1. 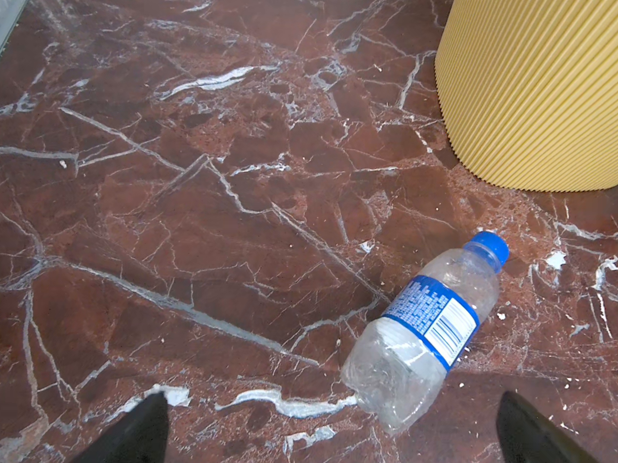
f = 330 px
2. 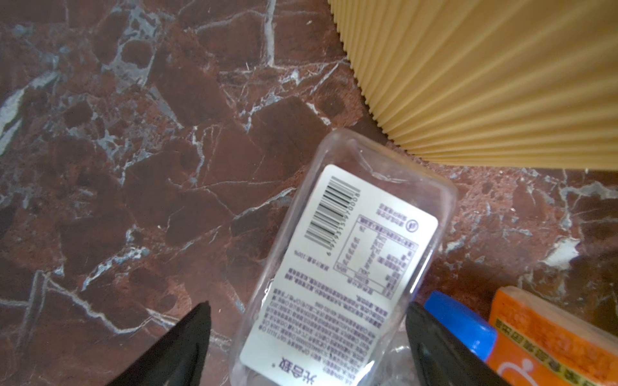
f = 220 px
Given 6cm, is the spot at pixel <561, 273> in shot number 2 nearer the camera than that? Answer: nope
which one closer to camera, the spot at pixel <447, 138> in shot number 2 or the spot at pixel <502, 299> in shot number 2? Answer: the spot at pixel <447, 138> in shot number 2
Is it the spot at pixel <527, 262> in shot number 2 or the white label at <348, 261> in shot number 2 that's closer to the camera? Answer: the white label at <348, 261> in shot number 2
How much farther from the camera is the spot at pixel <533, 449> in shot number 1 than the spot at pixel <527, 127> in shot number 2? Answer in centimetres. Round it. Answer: 2cm
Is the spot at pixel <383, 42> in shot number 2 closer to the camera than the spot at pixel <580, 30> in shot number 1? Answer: yep
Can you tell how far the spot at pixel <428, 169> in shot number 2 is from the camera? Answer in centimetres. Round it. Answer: 13cm
